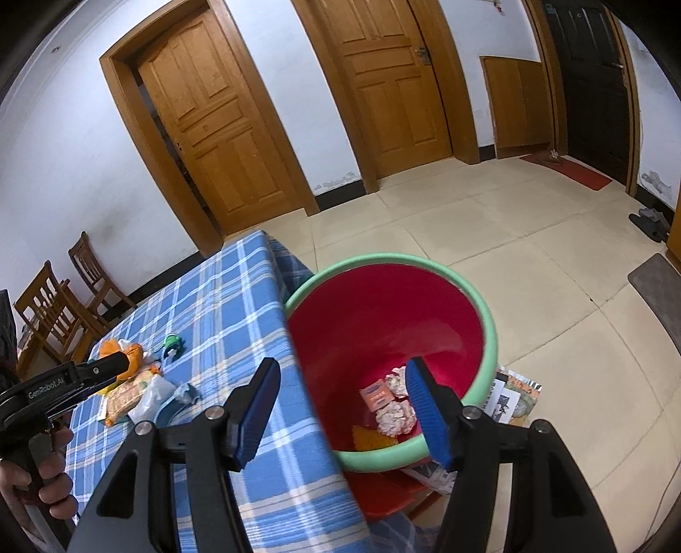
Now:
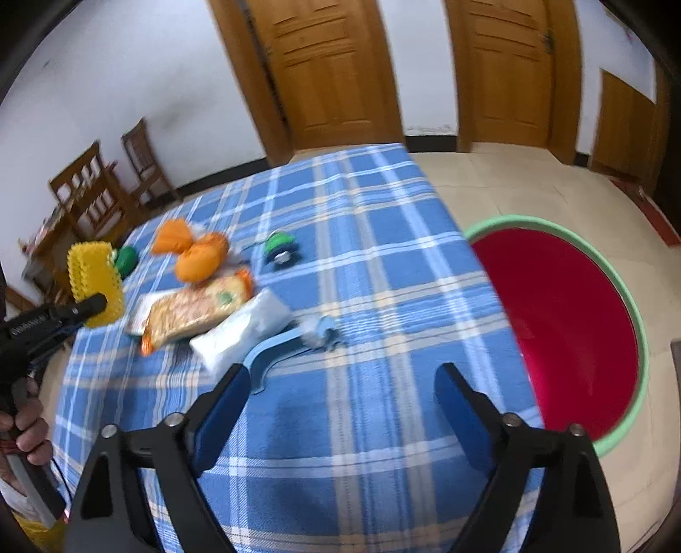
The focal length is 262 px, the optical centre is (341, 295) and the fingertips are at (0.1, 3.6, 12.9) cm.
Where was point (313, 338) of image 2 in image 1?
[180, 398]
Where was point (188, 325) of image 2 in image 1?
[126, 404]
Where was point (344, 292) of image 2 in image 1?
[203, 367]
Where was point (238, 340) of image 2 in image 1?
[148, 408]
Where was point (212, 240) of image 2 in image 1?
[131, 350]
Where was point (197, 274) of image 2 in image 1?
[126, 373]
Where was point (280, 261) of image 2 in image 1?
[172, 355]
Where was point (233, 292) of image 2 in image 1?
[147, 380]
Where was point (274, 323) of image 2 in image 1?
[166, 394]
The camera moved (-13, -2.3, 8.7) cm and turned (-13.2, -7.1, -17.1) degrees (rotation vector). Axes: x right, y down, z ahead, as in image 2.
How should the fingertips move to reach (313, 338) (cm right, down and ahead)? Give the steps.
Same point in image 1: (180, 398)
Lens distortion: too large to triangulate
Estimated depth ≈ 15.5 cm
Right of the camera = (x − centre x) × depth / focal length = (313 − 341) × 15.5 / 262 = -1.7 cm
Down from the camera = (y − centre y) × depth / focal length = (338 − 295) × 15.5 / 262 = 2.5 cm
From the fingertips = (right, down, depth) − fingertips = (-1.7, 2.5, 15.5) − (0.1, 3.6, 12.9) = (-1.8, -1.1, 2.6) cm
Between the fingers? no
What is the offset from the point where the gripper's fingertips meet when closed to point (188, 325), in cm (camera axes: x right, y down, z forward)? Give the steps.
Same point in image 1: (126, 404)
Lens distortion: too large to triangulate
Estimated depth ≈ 17.0 cm
Right of the camera ≈ -11.3 cm
Down from the camera ≈ 2.2 cm
From the fingertips = (right, down, depth) − fingertips = (-11.3, 2.2, 17.0) − (0.1, 3.6, 12.9) = (-11.4, -1.4, 4.1) cm
Between the fingers? no
